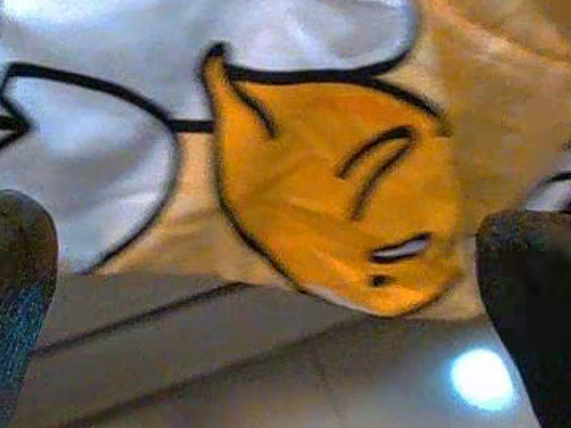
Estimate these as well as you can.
Judging by eye, the surface at 407,69 is 0.254 metres from the camera.
The distance from the camera to the surface at 398,48 is 0.249 metres.
The surface at 555,314 is at a depth of 0.087 metres.
The depth at the surface at 481,13 is 0.269 metres.
